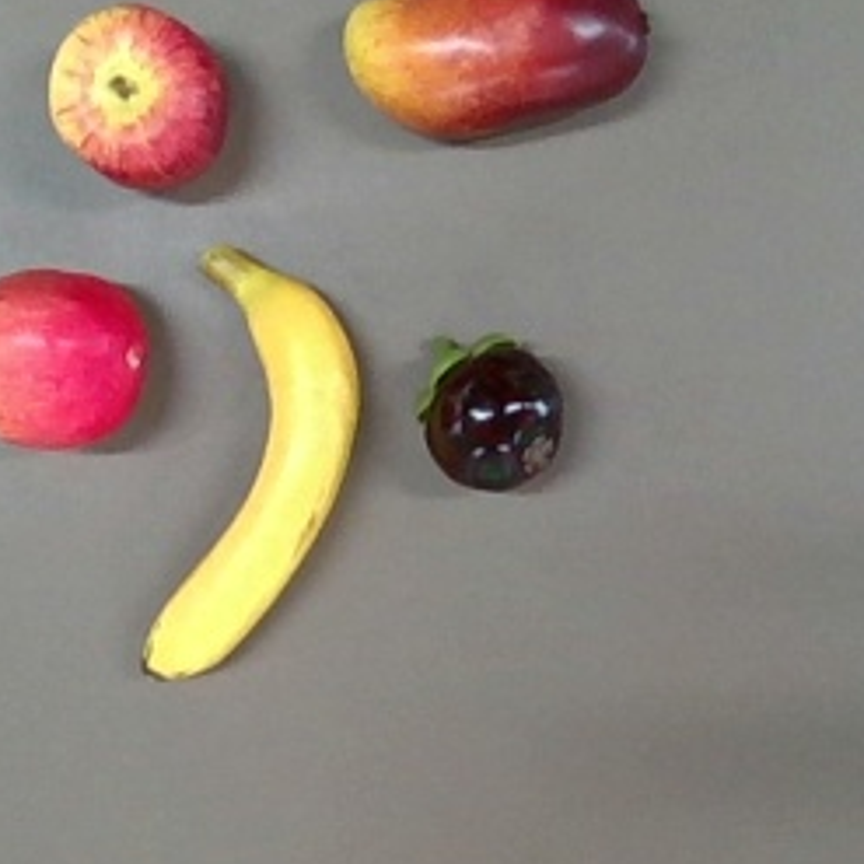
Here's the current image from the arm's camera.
Input: Which direction, left or right, in the image should the plain red round fruit located at (x=50, y=358) be carried to place it onto the dark glossy cherry-like fruit located at (x=498, y=418)?
Output: right
Input: Does the left half of the photo contain less or more of the red apple than the right half?
Output: more
Input: Would the claim 'the oblong red-yellow mango sits to the left of the yellow banana from the camera's view' be accurate?
Output: no
Input: Seen through the front of a slide of this image, which side holds the red apple, left or right?
Output: left
Input: Mirror the photo across its vertical centre line. From the plain red round fruit located at (x=50, y=358), which way is the yellow banana now, right or left?
Output: left
